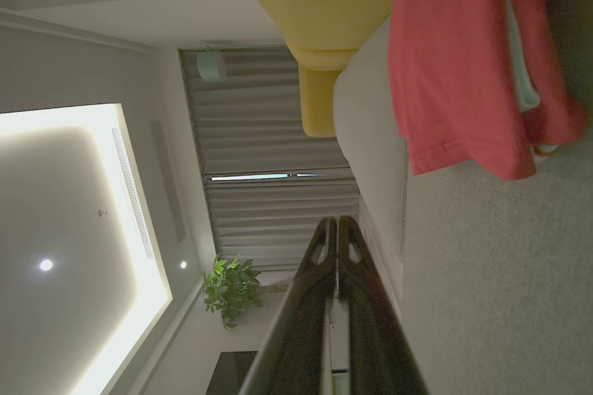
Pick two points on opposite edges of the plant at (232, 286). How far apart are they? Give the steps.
Physical size ≈ 67.0 cm
Edge pixels: (206, 307), (254, 270)
Size in the image = √((254 - 206)² + (307 - 270)²) = 61 px
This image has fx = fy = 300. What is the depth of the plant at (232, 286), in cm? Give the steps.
Distance = focal length × physical size / size in the image = 300 × 67.0 / 61 = 329.5 cm
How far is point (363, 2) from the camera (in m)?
0.639
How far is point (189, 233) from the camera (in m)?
3.997
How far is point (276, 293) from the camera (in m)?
3.714
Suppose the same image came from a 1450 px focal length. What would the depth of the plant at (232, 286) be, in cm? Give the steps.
Distance = focal length × physical size / size in the image = 1450 × 67.0 / 61 = 1592.6 cm
